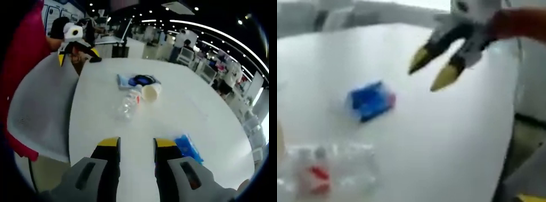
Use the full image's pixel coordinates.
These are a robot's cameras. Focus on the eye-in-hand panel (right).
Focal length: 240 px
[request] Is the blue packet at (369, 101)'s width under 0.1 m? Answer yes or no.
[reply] Yes.
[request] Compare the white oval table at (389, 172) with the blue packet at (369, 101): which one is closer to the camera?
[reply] The nearer one is the white oval table.
